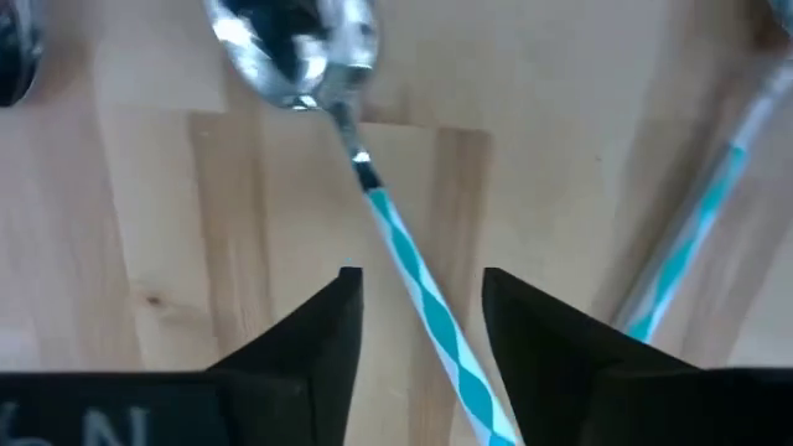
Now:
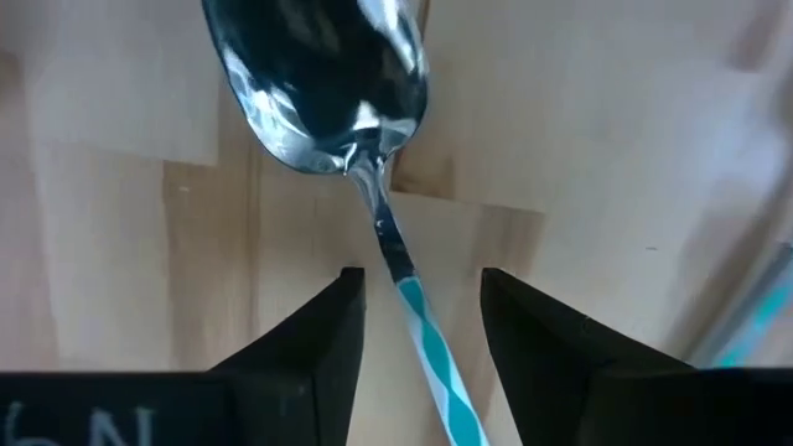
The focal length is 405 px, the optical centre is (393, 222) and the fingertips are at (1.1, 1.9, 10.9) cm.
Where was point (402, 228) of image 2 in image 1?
[372, 154]
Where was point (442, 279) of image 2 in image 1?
[410, 194]
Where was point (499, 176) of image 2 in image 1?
[450, 99]
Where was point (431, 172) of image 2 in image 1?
[392, 103]
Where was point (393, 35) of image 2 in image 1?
out of view
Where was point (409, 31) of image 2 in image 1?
out of view
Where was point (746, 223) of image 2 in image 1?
[690, 127]
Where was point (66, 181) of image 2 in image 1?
[121, 136]
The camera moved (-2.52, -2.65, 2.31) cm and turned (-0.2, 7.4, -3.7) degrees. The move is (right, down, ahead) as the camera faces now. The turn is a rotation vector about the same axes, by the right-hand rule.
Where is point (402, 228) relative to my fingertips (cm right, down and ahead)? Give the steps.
Same point in image 1: (372, 154)
Lens distortion: small
Without the rotation = (372, 154) rotated by (0.2, -7.4, 3.7) degrees = (323, 149)
Parallax in x = 323 - 402 = -79 px
Pixels from centre = 323 - 393 = -70 px
Depth = (focal length · move right - pixels from centre · move ahead) / parallax = (405 · (-2.52) - (-70) · 2.31) / (-79) = (-1020.6 - (-161.7)) / (-79) = -858.9 / (-79) = 10.9 cm
Right of the camera = (x - centre x) · depth / focal length = (402 - 393) · 10.9 / 405 = 0.2 cm
Down from the camera = (y - centre y) · depth / focal length = (228 - 222) · 10.9 / 405 = 0.2 cm
Offset = (right, down, depth) - fingertips = (0.2, 0.2, 10.9) - (1.1, 1.9, 10.9) = (-0.9, -1.7, 0.0) cm
Would closing now pinch that exact spot? maybe
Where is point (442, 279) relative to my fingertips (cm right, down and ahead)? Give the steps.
Same point in image 1: (410, 194)
Lens distortion: small
Without the rotation = (410, 194) rotated by (0.2, -7.4, 3.7) degrees = (359, 192)
Parallax in y = 192 - 279 = -87 px
Pixels from centre = 192 - 222 = -30 px
Depth = (focal length · move down - pixels from centre · move ahead) / parallax = (405 · (-2.65) - (-30) · 2.31) / (-87) = (-1073.25 - (-69.3)) / (-87) = -1003.95 / (-87) = 11.5 cm
Right of the camera = (x - centre x) · depth / focal length = (442 - 393) · 11.5 / 405 = 1.4 cm
Down from the camera = (y - centre y) · depth / focal length = (279 - 222) · 11.5 / 405 = 1.6 cm
Offset = (right, down, depth) - fingertips = (1.4, 1.6, 11.5) - (1.1, 1.9, 10.9) = (0.3, -0.3, 0.6) cm
Would closing now pinch that exact spot? maybe
